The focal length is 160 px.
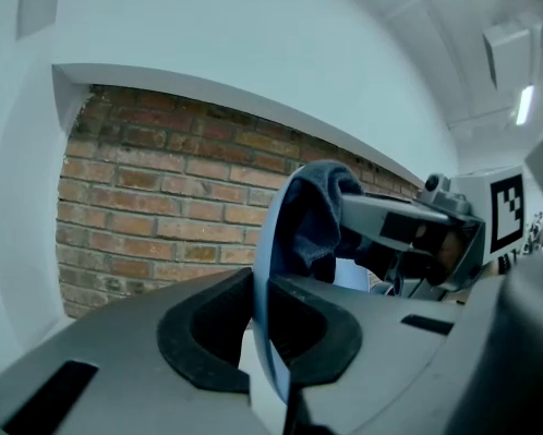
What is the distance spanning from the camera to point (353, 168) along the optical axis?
0.693 meters

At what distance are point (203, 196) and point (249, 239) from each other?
18.2 centimetres

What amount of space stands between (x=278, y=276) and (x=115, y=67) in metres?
0.462

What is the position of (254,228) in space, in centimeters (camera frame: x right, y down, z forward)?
(-5.0, 3.3, 49.1)

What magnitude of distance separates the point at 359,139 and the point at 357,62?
350 millimetres

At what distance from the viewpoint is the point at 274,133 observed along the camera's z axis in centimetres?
49.1

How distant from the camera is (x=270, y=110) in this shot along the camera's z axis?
1.214ft

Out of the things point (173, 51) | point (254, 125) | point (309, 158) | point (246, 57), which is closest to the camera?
point (173, 51)

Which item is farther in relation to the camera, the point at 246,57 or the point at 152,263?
the point at 152,263

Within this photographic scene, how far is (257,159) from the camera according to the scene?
1.556ft

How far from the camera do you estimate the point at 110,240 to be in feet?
1.003

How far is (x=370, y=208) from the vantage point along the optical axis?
0.122 metres

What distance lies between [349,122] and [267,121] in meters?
0.260

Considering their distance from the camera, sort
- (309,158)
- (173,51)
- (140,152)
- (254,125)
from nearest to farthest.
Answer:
(173,51), (140,152), (254,125), (309,158)

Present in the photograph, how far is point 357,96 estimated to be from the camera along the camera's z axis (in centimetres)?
45.4

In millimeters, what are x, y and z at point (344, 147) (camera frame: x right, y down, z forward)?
(277, -251, 561)

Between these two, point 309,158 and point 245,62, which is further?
point 309,158

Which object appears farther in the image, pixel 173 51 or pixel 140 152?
pixel 140 152

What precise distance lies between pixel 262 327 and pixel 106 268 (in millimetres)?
468

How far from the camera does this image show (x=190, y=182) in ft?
1.281

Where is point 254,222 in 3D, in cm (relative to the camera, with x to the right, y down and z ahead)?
(-5.0, 1.7, 48.9)

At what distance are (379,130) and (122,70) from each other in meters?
0.818

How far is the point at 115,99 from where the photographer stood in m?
0.254
